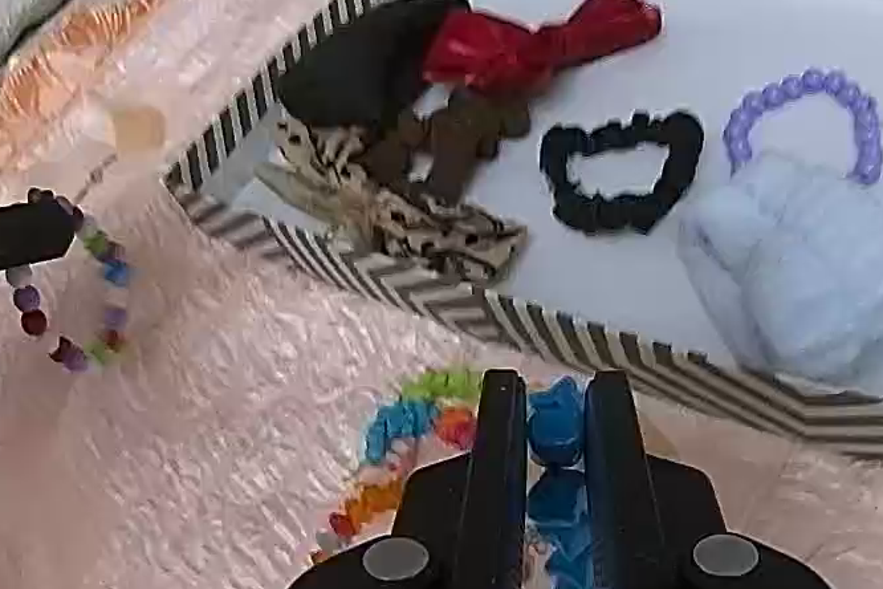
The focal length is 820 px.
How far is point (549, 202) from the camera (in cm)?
31.2
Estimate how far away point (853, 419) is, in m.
0.19
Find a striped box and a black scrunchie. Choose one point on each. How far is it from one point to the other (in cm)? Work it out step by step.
Striped box: pixel (857, 425), depth ≈ 19.4 cm
Black scrunchie: pixel (672, 131), depth ≈ 30.8 cm
Gap across the image ≈ 8.8 cm
Depth gap = 30.8 - 19.4 = 11.4 cm
Total distance = √(gap across the image² + depth gap²) = √(8.8² + 11.4²) = 14.4 cm
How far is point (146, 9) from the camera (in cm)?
61.7
